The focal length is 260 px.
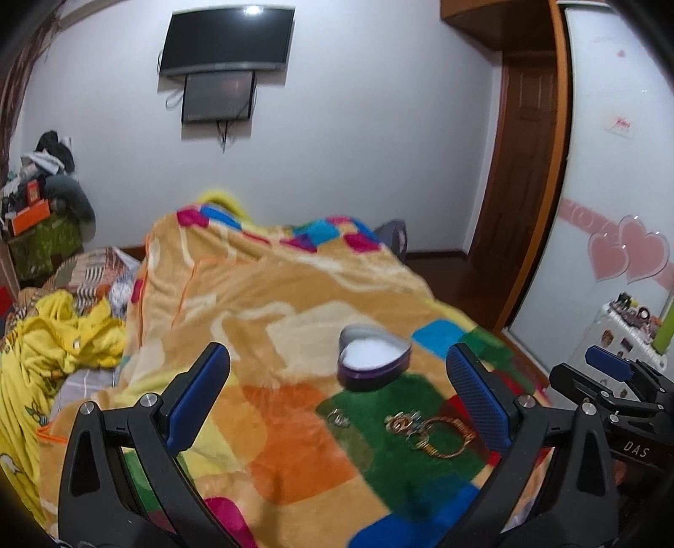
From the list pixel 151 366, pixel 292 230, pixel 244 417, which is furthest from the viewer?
pixel 292 230

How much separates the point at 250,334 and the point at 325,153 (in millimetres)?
1384

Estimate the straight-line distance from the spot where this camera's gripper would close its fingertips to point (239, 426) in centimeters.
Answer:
15.9

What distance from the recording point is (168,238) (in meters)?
0.605

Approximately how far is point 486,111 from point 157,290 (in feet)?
8.172

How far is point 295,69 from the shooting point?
3.776 ft

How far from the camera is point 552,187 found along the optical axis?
824 millimetres

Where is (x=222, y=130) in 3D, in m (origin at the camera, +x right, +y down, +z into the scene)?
(-0.650, -0.798, 1.200)

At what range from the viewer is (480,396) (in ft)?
0.251

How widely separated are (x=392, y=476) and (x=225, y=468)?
6.16 inches

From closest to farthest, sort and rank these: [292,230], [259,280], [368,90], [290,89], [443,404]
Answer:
1. [443,404]
2. [259,280]
3. [292,230]
4. [290,89]
5. [368,90]

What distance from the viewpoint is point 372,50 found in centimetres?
119.2

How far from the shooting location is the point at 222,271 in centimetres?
57.1

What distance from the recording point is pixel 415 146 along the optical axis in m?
1.630

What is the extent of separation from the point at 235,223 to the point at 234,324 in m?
0.508

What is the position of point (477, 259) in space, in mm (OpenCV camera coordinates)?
(1262, -106, 2097)

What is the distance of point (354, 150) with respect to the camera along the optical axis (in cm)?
152.0

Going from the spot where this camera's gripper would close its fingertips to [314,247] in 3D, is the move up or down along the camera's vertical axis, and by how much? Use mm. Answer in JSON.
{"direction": "up", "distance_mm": 118}

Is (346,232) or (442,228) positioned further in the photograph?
(442,228)

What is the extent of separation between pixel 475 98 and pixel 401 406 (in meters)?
2.287

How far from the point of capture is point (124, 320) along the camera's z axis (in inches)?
18.10

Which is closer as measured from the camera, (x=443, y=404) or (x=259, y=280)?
(x=443, y=404)

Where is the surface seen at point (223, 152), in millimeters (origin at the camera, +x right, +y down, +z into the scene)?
(-650, -682, 1271)

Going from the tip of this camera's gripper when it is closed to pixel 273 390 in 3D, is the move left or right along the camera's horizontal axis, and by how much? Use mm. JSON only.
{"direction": "left", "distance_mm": 75}

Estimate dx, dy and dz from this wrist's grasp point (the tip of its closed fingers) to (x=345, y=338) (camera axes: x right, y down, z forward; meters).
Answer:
(0.011, 0.058, 0.222)

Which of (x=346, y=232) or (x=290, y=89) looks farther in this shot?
(x=290, y=89)

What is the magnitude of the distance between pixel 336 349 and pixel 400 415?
14.1cm
